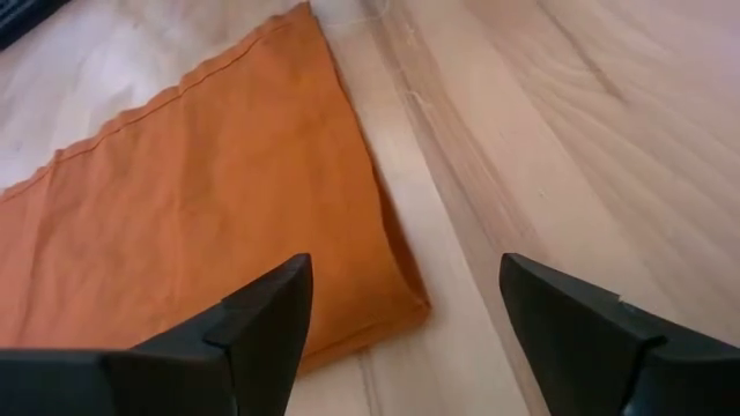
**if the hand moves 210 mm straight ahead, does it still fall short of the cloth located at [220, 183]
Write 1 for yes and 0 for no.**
0

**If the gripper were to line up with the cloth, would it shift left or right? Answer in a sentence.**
The answer is left.

